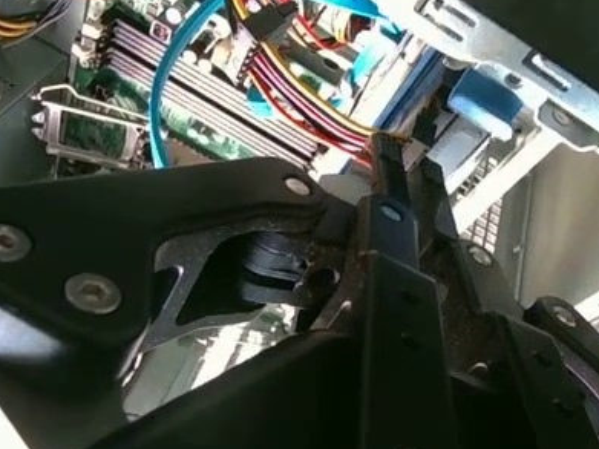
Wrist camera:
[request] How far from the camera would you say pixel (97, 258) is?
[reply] 79 millimetres
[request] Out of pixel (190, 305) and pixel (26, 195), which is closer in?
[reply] pixel (26, 195)
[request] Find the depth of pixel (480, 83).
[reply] 136 millimetres
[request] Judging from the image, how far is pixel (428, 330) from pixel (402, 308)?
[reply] 5 millimetres
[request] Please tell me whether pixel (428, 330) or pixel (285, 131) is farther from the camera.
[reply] pixel (285, 131)
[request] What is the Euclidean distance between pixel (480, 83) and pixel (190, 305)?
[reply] 82 millimetres
